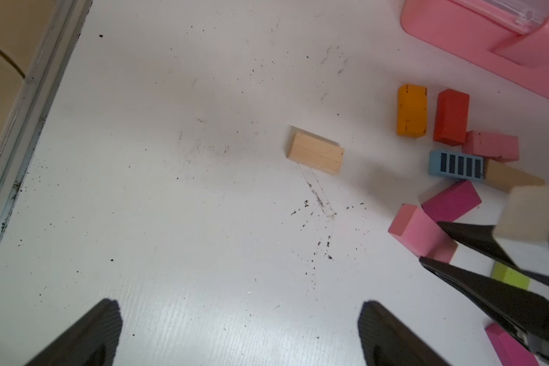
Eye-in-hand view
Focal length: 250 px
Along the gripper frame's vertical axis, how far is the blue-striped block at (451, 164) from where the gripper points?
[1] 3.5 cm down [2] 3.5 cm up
[1]

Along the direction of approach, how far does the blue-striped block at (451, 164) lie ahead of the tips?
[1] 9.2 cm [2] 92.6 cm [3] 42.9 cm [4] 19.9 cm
[4]

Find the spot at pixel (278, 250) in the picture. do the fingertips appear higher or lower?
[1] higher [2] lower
[2]

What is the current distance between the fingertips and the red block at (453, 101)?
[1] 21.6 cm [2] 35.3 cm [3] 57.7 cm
[2]

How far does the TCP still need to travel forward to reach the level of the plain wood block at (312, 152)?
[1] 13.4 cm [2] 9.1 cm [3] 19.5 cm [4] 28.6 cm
[3]

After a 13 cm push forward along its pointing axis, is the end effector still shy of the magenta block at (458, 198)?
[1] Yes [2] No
[1]

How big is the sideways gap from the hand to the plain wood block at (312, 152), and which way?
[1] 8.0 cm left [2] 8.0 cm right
[2]

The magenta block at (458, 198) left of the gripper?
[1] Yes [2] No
[2]

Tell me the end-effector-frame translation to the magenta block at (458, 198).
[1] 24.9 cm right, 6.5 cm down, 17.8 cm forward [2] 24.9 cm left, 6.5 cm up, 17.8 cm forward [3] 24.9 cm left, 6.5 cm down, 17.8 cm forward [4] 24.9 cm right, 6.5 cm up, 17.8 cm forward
[1]

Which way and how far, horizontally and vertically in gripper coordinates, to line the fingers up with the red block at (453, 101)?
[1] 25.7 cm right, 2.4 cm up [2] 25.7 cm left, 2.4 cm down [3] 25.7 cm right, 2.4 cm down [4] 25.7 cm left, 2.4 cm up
[1]

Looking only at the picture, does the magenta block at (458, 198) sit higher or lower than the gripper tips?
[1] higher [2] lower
[1]

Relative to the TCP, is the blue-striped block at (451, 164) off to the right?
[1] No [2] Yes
[2]

